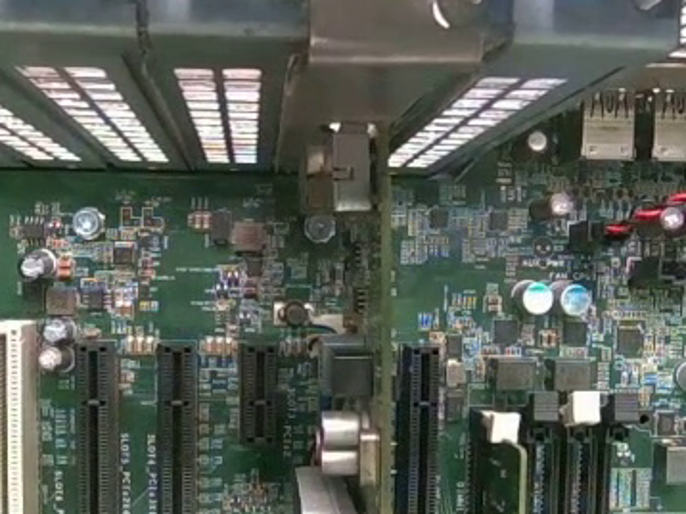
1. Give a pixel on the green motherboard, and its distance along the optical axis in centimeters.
(x=184, y=296), 19.0 cm
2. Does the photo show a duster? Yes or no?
No.
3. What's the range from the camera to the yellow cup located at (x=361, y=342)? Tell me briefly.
I can't tell, because I don't see any yellow cup.
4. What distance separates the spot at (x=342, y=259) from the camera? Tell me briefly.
About 19.5 cm from the camera.
